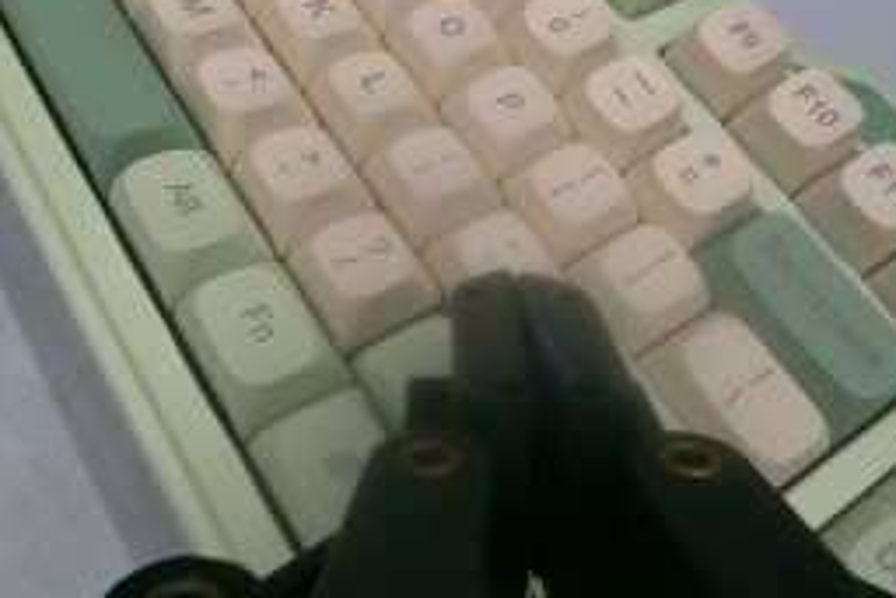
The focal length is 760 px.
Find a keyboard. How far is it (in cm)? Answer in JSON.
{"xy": [334, 103], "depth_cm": 12.7}
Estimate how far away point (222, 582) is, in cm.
6.2
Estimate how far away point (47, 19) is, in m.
0.12
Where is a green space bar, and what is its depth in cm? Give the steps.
Position in the image: (113, 99)
Edges: (23, 52), (110, 0)
Apparent size = sqrt((110 - 23)^2 + (52 - 0)^2) = 101 px
Physical size: about 1.7 cm
Distance = focal length * physical size / apparent size = 760 * 1.7 / 101 = 12.8 cm
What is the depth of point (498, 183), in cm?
12.9
